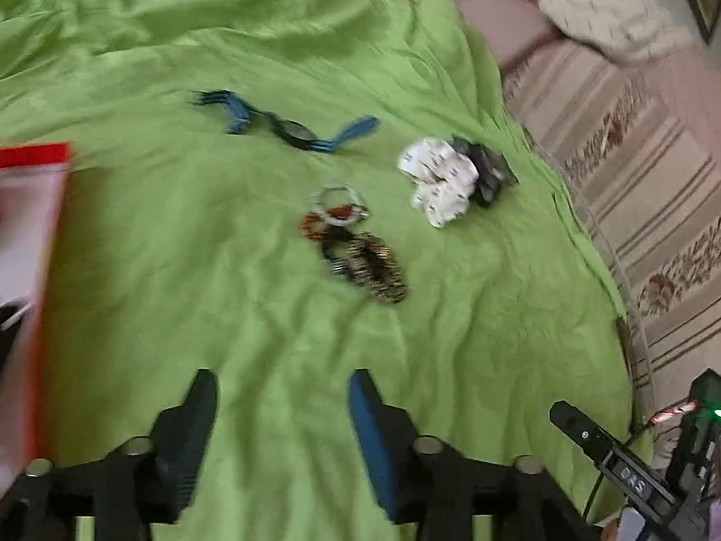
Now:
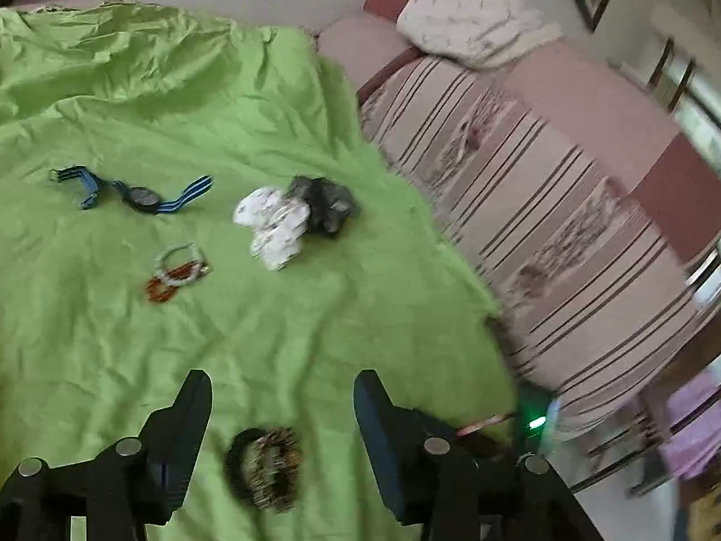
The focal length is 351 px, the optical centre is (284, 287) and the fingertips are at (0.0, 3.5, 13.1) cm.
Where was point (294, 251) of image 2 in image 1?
[462, 209]
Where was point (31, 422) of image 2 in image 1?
[150, 355]
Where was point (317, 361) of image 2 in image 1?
[476, 331]
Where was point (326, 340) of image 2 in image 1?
[484, 311]
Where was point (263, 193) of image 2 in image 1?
[431, 144]
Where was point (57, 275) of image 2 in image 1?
[199, 195]
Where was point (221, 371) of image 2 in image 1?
[382, 325]
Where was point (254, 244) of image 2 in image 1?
[416, 196]
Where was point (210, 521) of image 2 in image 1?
[352, 497]
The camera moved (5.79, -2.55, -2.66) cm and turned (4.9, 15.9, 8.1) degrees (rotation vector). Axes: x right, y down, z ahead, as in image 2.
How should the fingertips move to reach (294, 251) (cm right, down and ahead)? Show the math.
In image 1: (462, 209)
Lens distortion: too large to triangulate
Depth ≈ 35.2 cm
Right of the camera = (x - centre x) · depth / focal length = (294 - 284) · 35.2 / 351 = 1.0 cm
Down from the camera = (y - centre y) · depth / focal length = (251 - 287) · 35.2 / 351 = -3.6 cm
Offset = (right, down, depth) - fingertips = (1.0, -3.6, 35.2) - (0.0, 3.5, 13.1) = (1.0, -7.1, 22.1) cm
Between the fingers? no
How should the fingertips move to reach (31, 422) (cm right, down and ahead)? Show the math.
In image 1: (150, 355)
Lens distortion: too large to triangulate
Depth ≈ 18.4 cm
Right of the camera ≈ -17.7 cm
Down from the camera ≈ 9.5 cm
Offset = (right, down, depth) - fingertips = (-17.7, 9.5, 18.4) - (0.0, 3.5, 13.1) = (-17.7, 6.0, 5.3) cm
Between the fingers? no
